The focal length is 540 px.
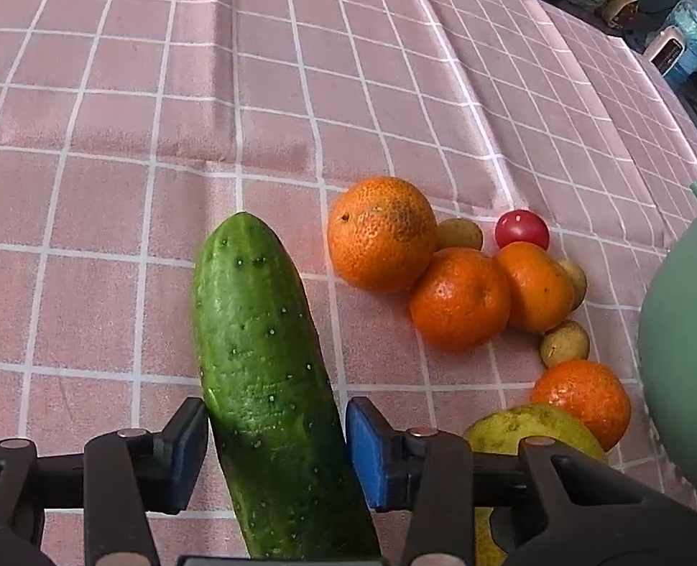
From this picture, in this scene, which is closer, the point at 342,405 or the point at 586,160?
the point at 342,405

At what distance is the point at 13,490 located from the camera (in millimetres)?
68

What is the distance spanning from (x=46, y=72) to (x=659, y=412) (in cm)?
36.2

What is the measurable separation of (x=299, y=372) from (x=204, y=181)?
12.2cm

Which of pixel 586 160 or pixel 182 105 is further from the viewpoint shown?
pixel 586 160

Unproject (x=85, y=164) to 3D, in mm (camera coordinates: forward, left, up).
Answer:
(201, 109, 50)

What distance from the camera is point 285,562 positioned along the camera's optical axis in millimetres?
60

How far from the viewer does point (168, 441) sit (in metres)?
0.103

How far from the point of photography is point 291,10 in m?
0.316

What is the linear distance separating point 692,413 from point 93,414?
0.266 m

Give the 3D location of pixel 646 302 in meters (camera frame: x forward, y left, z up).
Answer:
(0.283, -0.178, -0.011)

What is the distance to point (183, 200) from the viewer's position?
214 mm

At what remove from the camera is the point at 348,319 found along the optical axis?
8.63 inches

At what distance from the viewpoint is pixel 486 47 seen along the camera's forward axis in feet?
1.301

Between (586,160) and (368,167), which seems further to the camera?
(586,160)

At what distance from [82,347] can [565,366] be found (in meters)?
0.194

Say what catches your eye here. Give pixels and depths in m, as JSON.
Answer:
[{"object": "long bumpy green cucumber", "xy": [269, 378], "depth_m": 0.130}]

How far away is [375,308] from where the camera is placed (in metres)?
0.227
